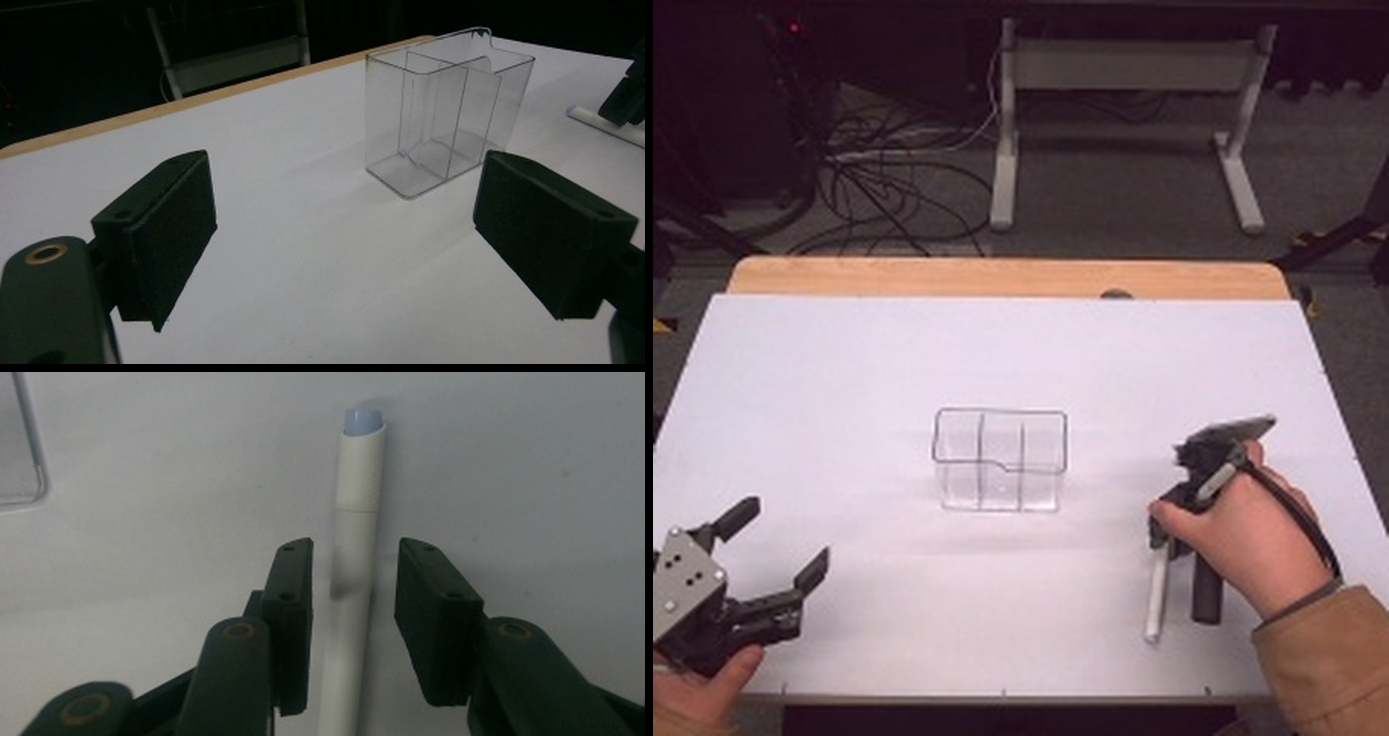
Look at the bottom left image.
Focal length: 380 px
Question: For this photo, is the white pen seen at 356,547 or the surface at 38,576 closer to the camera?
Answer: The white pen seen at 356,547

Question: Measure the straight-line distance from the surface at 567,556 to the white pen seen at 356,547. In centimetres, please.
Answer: Around 6.0 cm

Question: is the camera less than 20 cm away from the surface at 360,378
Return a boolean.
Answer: True

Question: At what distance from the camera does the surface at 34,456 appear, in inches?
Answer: Around 5.2 in

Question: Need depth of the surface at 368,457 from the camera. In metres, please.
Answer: Around 0.102 m

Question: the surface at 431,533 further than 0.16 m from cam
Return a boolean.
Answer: False

